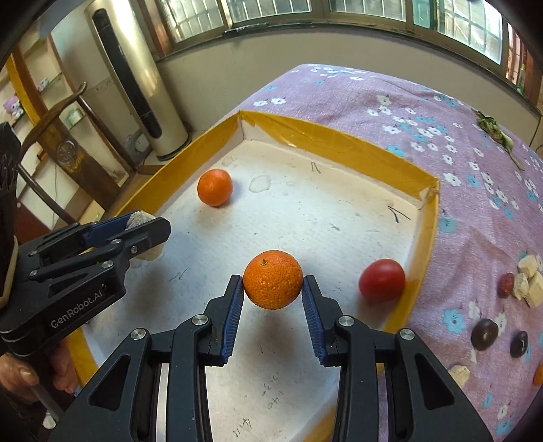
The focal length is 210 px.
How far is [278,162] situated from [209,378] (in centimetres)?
21.0

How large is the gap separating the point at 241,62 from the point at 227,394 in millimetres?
1501

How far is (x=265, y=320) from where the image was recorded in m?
0.136

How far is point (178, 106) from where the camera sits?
1.581 metres

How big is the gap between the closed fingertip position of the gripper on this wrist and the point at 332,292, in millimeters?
46

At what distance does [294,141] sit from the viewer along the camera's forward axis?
211mm

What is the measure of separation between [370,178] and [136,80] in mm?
1706

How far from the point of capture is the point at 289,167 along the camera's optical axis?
21.0 centimetres

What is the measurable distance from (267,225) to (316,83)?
12.83 inches

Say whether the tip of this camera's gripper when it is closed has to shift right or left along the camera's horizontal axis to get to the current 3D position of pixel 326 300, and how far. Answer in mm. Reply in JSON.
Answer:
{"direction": "right", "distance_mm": 25}

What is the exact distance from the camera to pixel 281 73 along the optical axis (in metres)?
1.013

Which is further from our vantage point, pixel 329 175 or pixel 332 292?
pixel 329 175

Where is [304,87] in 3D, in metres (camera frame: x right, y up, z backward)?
(0.066, 0.262, -0.326)

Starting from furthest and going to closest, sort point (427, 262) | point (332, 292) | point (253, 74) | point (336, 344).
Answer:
point (253, 74) → point (332, 292) → point (427, 262) → point (336, 344)

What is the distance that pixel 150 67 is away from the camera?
1045 millimetres

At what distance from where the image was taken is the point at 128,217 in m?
0.144

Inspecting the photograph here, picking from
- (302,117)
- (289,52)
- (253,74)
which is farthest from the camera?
(253,74)

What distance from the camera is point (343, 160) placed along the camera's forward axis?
0.622 ft

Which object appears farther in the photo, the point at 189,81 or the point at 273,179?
the point at 189,81

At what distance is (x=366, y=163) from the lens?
17.4 cm

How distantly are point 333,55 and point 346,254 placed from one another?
1.149 m

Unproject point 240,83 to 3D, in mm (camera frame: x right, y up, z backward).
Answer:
(-205, 986, -1183)

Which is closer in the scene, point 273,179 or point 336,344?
point 336,344

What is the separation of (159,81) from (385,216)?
180.2 centimetres

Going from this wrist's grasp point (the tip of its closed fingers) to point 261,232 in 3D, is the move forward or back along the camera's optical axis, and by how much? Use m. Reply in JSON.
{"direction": "forward", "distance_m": 0.045}

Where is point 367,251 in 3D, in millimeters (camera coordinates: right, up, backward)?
(76, -19, -151)

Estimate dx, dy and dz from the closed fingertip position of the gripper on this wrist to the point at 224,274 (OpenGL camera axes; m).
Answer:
(-0.037, -0.001, -0.030)
